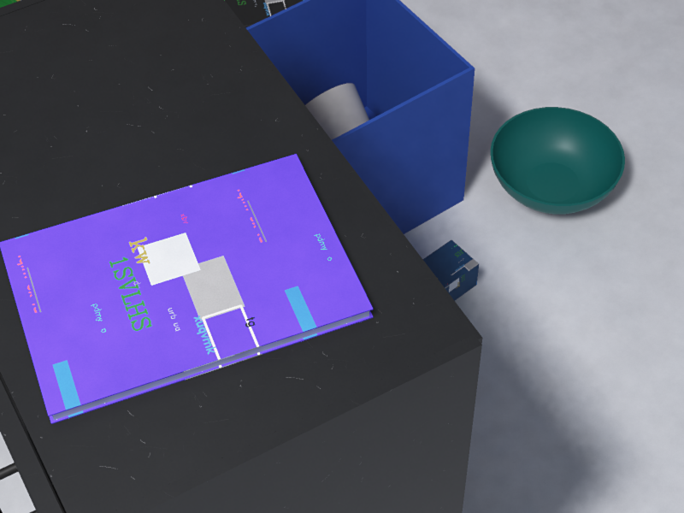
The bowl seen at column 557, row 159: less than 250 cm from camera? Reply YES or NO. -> YES
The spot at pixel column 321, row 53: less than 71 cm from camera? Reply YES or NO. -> NO
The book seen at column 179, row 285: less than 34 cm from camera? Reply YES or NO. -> NO
